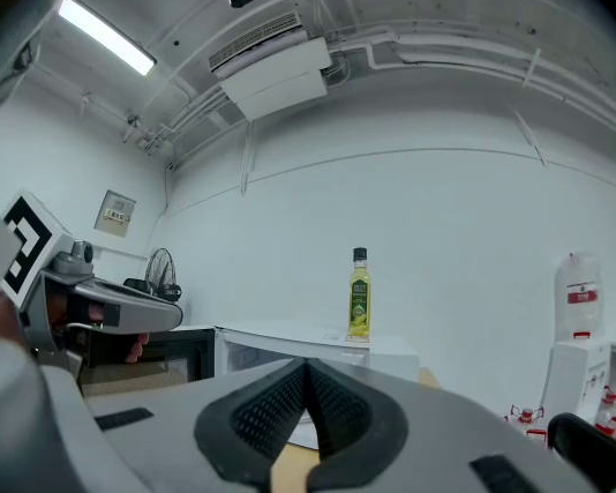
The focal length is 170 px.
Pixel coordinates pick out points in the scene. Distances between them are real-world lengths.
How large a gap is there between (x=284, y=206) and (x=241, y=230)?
1.372 feet

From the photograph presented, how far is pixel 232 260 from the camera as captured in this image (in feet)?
4.447

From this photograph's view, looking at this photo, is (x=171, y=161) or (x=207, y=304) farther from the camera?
(x=171, y=161)

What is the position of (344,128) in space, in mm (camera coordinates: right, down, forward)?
(307, -1026, 1378)

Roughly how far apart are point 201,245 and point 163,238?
96.8 centimetres

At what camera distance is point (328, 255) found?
1063 mm

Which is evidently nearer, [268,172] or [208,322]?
[208,322]

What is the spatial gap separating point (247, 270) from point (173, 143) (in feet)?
7.446

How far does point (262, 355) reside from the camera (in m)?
0.515

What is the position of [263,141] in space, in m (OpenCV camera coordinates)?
(-0.466, -1.123, 1.720)

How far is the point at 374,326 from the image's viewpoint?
834 millimetres

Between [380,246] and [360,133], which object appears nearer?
[380,246]

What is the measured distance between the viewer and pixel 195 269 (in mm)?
1519

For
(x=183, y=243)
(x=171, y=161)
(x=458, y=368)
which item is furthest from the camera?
(x=171, y=161)

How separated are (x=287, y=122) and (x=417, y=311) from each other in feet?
6.671

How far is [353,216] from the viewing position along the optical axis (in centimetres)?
108.3

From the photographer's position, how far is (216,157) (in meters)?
1.996

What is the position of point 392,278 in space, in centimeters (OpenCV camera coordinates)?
(46.2, 16.8, 88.0)

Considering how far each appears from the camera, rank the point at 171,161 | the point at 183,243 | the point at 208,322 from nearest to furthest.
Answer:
the point at 208,322 → the point at 183,243 → the point at 171,161

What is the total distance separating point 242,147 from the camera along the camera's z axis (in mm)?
1835

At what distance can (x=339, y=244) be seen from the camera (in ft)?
3.473

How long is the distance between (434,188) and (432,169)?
0.540 ft

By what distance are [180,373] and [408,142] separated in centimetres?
168.5
